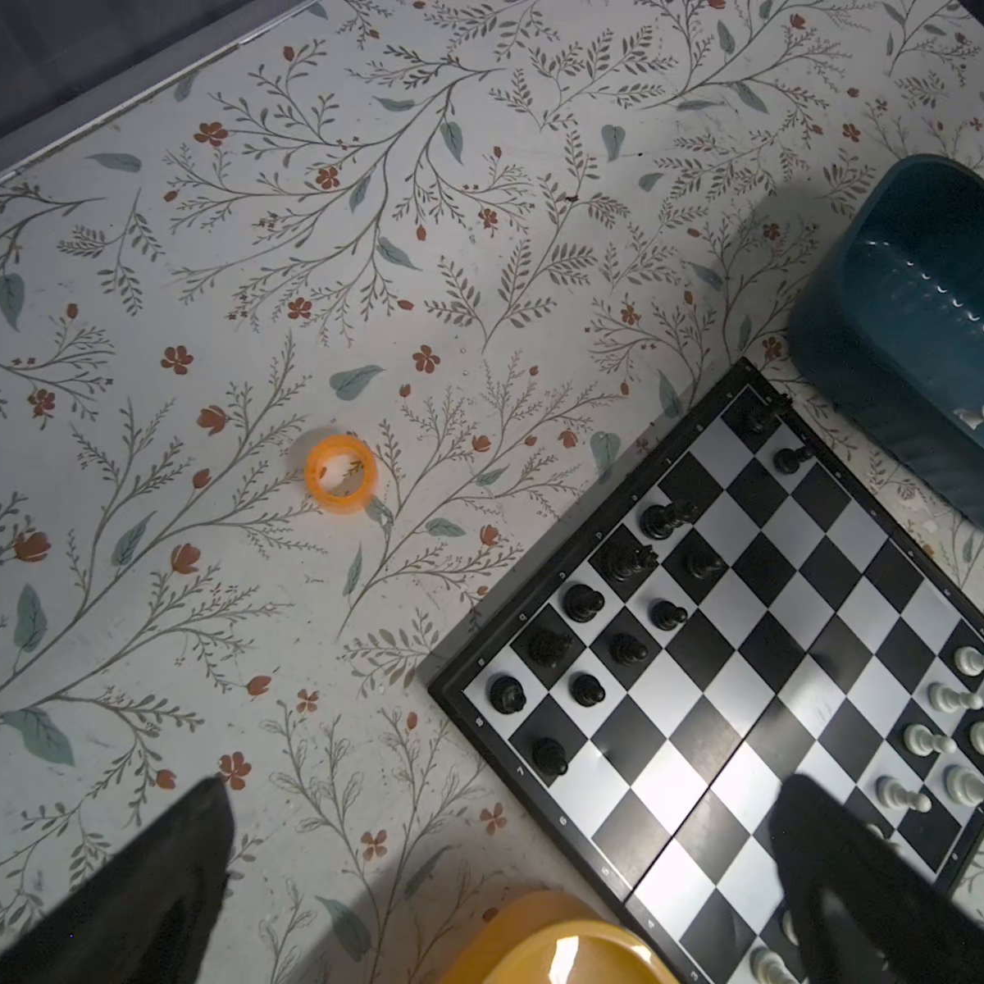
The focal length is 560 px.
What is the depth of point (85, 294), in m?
0.318
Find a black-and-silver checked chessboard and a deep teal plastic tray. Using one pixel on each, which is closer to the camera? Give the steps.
Black-and-silver checked chessboard: pixel (815, 644), depth ≈ 32.9 cm
Deep teal plastic tray: pixel (946, 316), depth ≈ 41.8 cm
Depths: 32.9 < 41.8
Answer: black-and-silver checked chessboard
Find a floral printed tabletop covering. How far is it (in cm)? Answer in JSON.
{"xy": [454, 227], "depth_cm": 36.8}
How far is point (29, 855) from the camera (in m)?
0.258
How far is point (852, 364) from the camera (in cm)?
34.3
